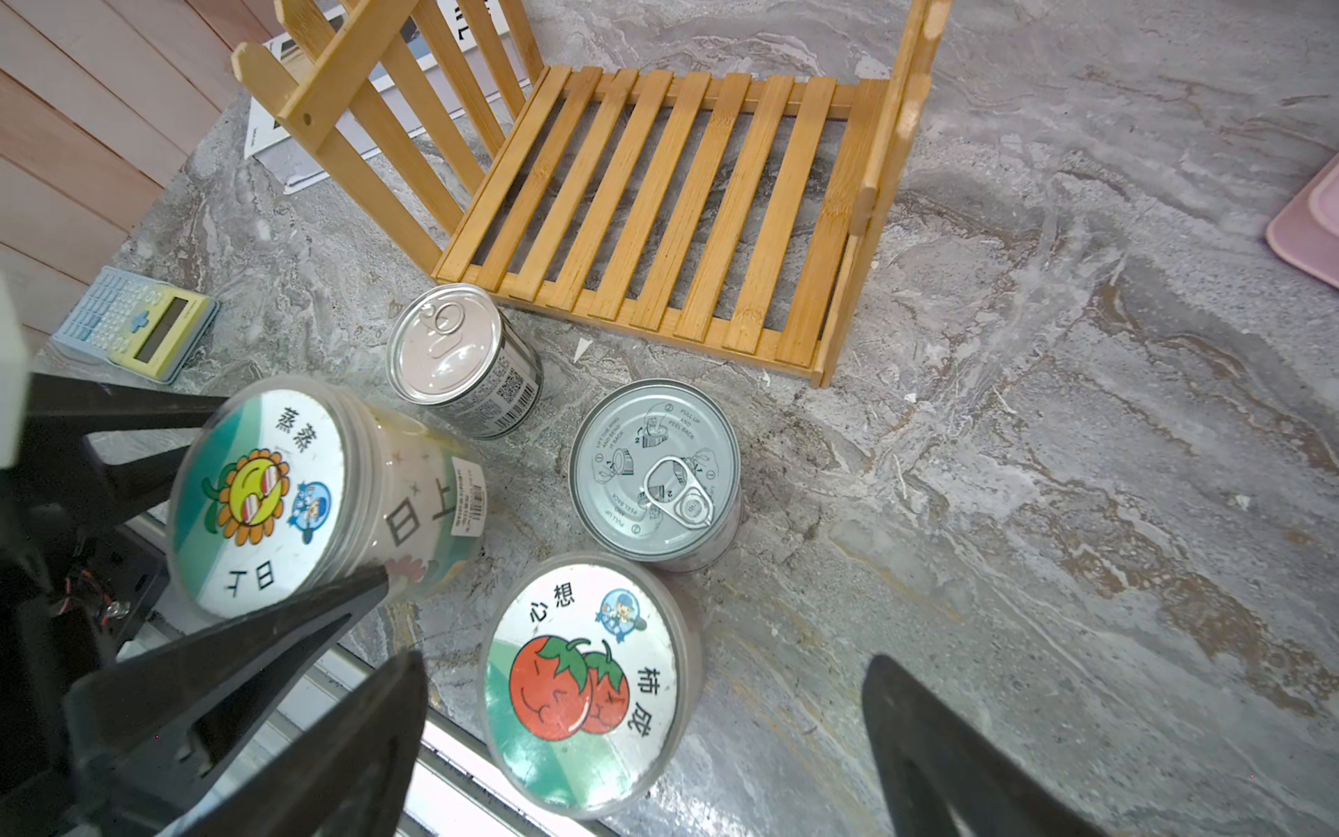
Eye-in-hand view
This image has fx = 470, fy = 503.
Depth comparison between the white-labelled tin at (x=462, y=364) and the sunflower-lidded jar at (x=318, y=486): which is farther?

white-labelled tin

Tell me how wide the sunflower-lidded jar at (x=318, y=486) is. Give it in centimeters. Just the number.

6.9

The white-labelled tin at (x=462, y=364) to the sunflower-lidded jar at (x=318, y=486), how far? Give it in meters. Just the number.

0.122

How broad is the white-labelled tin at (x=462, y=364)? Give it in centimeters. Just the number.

6.2

